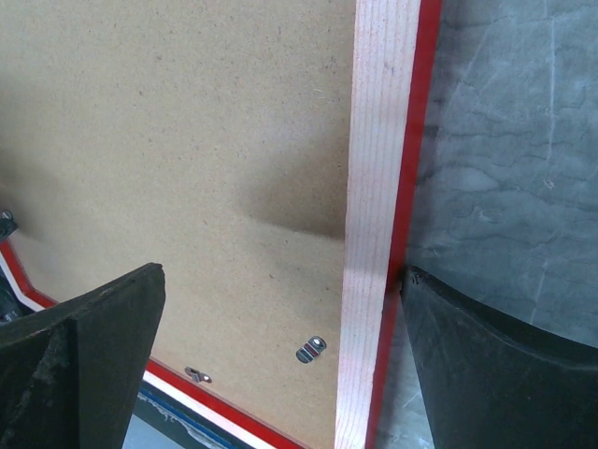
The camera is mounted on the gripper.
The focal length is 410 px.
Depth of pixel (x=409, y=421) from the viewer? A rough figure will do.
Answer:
19 cm.
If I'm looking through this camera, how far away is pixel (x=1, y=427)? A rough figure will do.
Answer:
7 cm.
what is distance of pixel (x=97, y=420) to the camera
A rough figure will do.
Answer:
10 cm.
